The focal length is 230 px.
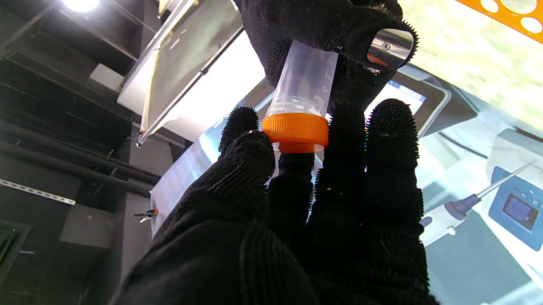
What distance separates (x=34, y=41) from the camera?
9.540ft

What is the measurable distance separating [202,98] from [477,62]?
1.326 m

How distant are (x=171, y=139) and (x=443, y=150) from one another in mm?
3147

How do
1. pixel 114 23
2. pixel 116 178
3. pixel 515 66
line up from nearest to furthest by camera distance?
pixel 515 66
pixel 116 178
pixel 114 23

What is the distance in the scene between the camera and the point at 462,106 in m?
0.576

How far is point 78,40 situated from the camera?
336.3 cm

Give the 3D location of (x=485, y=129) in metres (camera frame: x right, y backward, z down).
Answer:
(0.498, -0.528, -0.051)

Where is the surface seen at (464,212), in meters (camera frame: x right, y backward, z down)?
(0.415, -0.487, 0.128)

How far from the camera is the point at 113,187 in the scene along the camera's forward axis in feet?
7.742

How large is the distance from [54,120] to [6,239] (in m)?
2.115

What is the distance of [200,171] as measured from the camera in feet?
3.522

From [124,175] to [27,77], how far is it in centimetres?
156.8

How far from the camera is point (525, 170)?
456mm

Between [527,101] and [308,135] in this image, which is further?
[527,101]

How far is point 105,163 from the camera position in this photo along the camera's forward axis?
247.2 centimetres

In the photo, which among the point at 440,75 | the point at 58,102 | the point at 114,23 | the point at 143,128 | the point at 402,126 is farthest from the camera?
the point at 114,23

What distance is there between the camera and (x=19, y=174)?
187.0cm

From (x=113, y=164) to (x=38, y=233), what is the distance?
0.944m

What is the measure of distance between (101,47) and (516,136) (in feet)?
14.955

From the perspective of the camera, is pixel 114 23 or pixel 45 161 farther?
pixel 114 23

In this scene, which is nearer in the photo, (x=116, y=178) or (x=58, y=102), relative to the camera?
(x=116, y=178)

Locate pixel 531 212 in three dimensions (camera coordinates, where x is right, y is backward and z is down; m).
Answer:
(0.495, -0.426, 0.114)

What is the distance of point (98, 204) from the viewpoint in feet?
7.837
